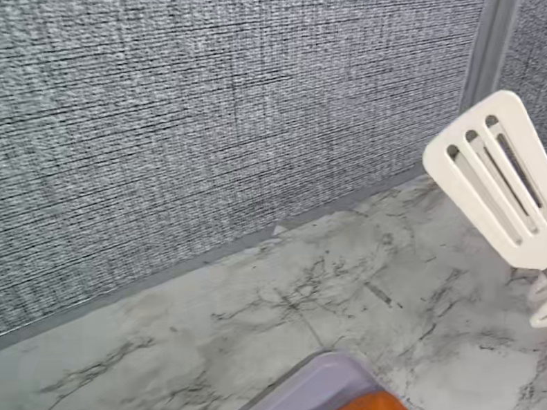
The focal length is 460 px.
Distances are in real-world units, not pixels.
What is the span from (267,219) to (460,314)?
283 mm

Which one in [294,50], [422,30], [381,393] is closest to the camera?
[381,393]

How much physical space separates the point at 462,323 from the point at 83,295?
432 mm

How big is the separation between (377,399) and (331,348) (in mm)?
102

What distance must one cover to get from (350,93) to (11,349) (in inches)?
18.05

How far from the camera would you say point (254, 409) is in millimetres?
440

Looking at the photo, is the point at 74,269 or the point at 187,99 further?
the point at 74,269

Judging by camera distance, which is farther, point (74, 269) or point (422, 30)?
point (422, 30)

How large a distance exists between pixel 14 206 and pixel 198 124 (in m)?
0.183

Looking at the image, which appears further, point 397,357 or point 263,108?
point 263,108

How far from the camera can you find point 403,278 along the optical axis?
559mm

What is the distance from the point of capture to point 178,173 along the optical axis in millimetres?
572

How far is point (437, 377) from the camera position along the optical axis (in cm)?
45.7

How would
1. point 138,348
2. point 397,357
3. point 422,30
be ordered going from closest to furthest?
1. point 397,357
2. point 138,348
3. point 422,30

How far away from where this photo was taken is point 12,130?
0.476 m

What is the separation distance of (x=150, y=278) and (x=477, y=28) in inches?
22.33

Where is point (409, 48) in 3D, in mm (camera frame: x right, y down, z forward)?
(194, -205, 635)

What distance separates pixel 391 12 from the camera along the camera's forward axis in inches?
23.29

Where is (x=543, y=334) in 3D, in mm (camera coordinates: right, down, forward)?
(318, 144, 483)

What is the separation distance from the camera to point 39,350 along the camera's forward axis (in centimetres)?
51.9

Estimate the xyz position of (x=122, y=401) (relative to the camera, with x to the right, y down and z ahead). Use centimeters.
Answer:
(-13.3, 17.2, 47.1)

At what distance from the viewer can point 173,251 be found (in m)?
0.614

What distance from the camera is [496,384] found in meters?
0.443
